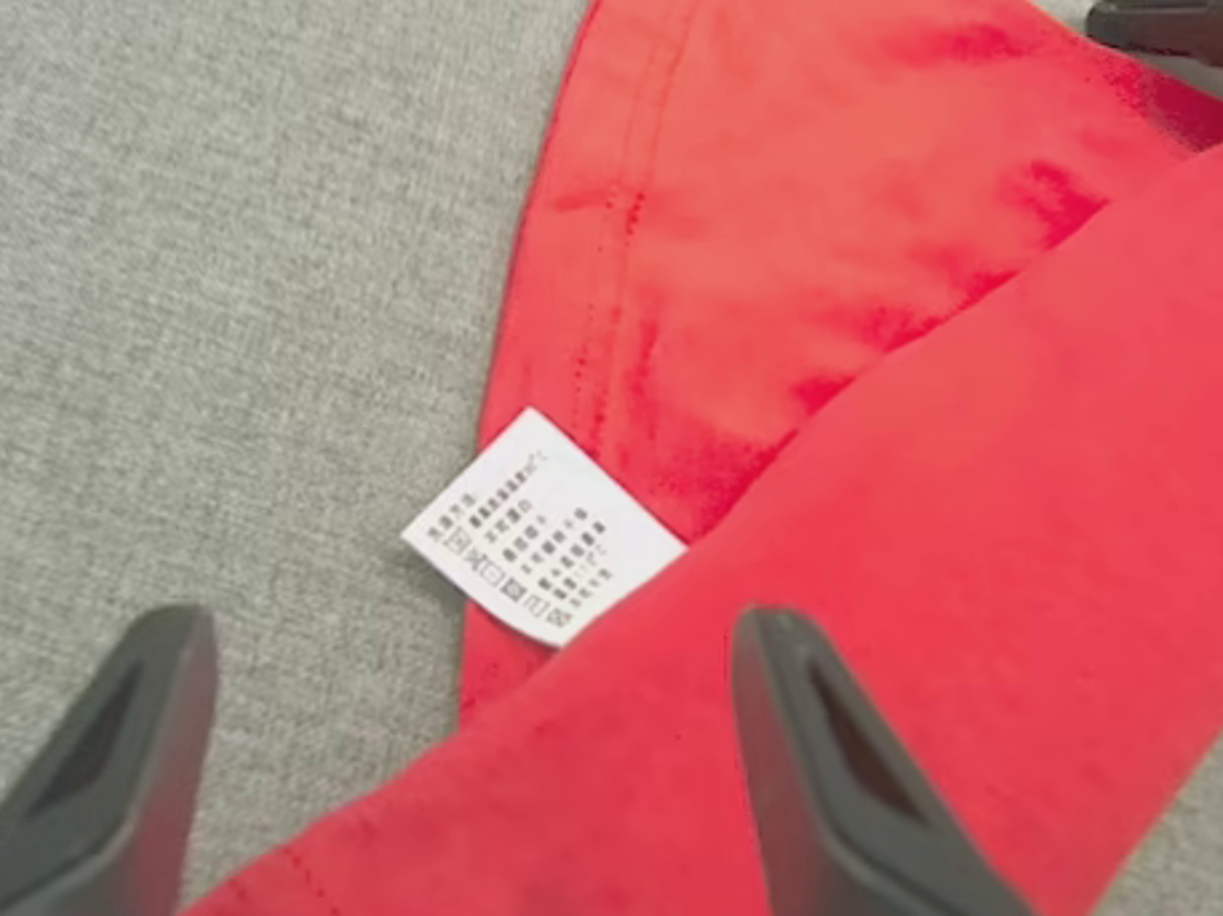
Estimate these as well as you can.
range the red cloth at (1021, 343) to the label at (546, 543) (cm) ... 8.5
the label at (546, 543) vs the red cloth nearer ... label
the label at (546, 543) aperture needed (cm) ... 2.5
